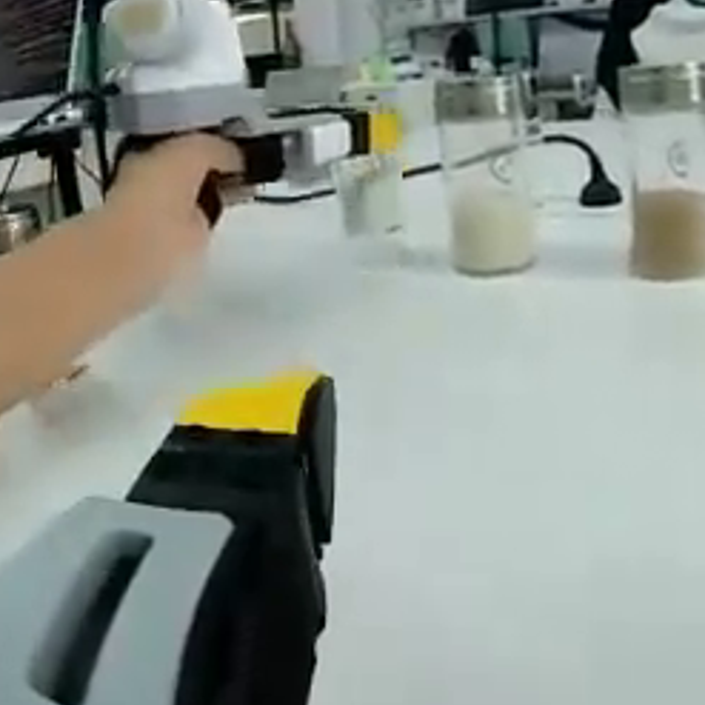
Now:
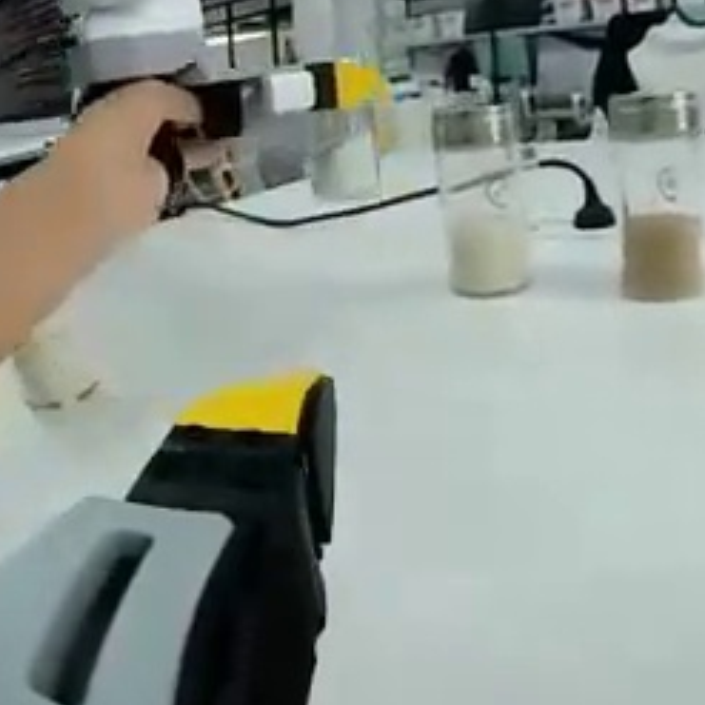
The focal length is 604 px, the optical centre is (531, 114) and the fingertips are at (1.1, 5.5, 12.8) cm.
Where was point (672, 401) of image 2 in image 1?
[675, 386]
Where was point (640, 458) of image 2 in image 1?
[651, 444]
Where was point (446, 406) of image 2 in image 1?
[449, 389]
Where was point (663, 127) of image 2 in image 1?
[675, 98]
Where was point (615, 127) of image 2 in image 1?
[623, 100]
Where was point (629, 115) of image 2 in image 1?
[639, 85]
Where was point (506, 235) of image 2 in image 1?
[510, 212]
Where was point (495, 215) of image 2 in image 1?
[499, 191]
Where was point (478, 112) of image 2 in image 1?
[483, 83]
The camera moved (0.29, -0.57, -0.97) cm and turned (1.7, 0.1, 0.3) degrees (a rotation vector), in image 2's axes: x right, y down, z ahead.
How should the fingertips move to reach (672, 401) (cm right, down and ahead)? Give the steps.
Match in image 1: (675, 386)
Lens distortion: too large to triangulate
Depth by eye: about 23.2 cm
Right of the camera: about 6.0 cm
Down from the camera: about 12.2 cm
Offset = (right, down, depth) - fingertips = (6.0, 12.2, 23.2) - (1.1, 5.5, 12.8) = (4.9, 6.7, 10.4) cm
Between the fingers? no
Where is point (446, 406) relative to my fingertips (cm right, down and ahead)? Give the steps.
Match in image 1: (449, 389)
Lens distortion: too large to triangulate
Depth by eye: about 24.6 cm
Right of the camera: about -3.8 cm
Down from the camera: about 13.1 cm
Offset = (right, down, depth) - fingertips = (-3.8, 13.1, 24.6) - (1.1, 5.5, 12.8) = (-4.9, 7.6, 11.8) cm
Between the fingers? no
